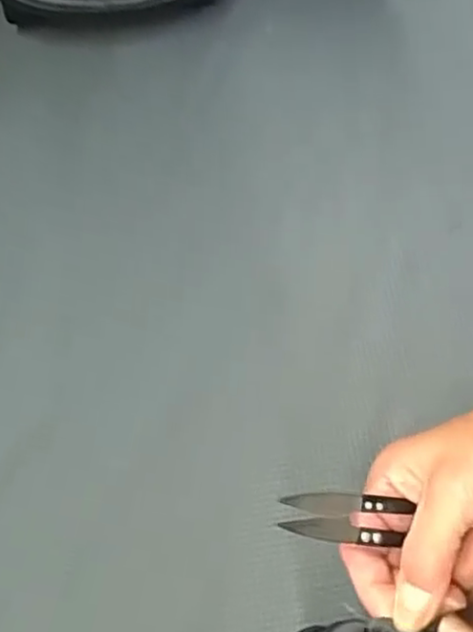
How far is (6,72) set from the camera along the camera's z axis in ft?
1.627

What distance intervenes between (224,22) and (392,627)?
44.5 cm

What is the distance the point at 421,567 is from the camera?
251mm

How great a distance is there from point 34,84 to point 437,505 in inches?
16.47

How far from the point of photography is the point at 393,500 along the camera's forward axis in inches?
10.94

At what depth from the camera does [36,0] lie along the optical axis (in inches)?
18.84

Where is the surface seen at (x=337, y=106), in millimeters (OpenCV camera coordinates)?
(82, -168, 506)

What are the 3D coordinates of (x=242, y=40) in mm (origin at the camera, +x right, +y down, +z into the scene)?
(5, -223, 511)

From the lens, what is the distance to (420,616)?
0.818ft

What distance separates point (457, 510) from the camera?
0.817ft

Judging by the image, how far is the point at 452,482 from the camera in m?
0.252

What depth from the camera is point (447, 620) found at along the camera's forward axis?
25.1 cm

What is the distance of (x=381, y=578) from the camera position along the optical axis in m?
0.269

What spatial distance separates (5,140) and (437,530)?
0.394m

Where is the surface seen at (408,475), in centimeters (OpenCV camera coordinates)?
(7.3, 6.7, 27.6)
